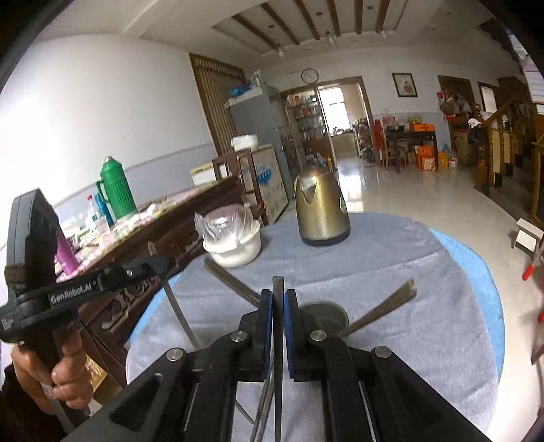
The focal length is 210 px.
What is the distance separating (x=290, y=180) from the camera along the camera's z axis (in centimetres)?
288.6

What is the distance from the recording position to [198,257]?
712 millimetres

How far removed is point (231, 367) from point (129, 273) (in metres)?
0.137

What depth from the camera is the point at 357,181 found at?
10.324 feet

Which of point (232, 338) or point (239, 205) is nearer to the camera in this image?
point (232, 338)

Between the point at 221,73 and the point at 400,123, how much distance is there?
347.6 cm

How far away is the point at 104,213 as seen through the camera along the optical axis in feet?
2.954

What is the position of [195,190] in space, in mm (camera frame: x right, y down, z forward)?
(-375, -234, 913)

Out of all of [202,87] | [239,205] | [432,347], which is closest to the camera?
[432,347]

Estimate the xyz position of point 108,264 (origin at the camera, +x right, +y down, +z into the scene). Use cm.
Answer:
(-45.2, 6.5, 43.3)

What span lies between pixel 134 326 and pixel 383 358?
0.661m

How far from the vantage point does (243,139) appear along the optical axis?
2.185 m

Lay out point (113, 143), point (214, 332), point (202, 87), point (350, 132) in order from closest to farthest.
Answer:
1. point (214, 332)
2. point (113, 143)
3. point (202, 87)
4. point (350, 132)

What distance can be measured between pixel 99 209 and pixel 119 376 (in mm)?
876

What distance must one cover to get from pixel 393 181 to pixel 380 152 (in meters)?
1.324

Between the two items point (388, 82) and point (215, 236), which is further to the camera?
point (388, 82)

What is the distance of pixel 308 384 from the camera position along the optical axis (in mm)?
248

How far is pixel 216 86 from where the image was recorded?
7.707ft

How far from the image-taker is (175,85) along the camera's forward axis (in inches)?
66.33

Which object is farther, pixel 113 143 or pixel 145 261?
pixel 113 143

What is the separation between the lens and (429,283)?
0.334 meters

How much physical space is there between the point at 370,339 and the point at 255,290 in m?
0.283

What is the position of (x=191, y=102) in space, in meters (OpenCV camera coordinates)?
(-1.003, -1.649, 1.954)
